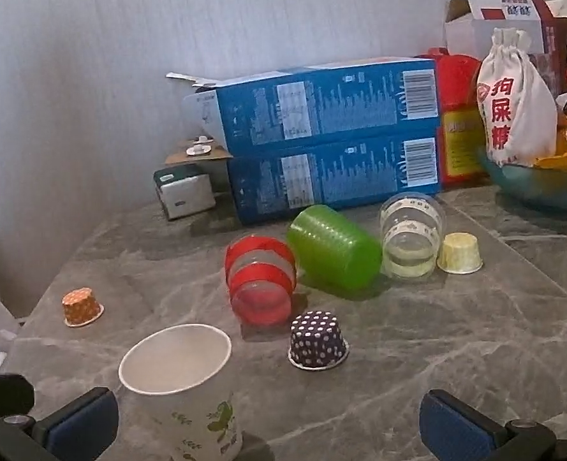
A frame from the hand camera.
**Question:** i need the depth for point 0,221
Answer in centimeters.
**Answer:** about 90.0 cm

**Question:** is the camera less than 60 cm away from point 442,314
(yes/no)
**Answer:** yes

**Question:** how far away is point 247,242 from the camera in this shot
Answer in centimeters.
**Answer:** about 45.1 cm

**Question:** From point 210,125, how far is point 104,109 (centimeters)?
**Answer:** about 34.7 cm

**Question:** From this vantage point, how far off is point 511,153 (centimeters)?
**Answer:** about 54.5 cm

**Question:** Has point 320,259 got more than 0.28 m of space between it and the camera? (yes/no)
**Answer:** yes

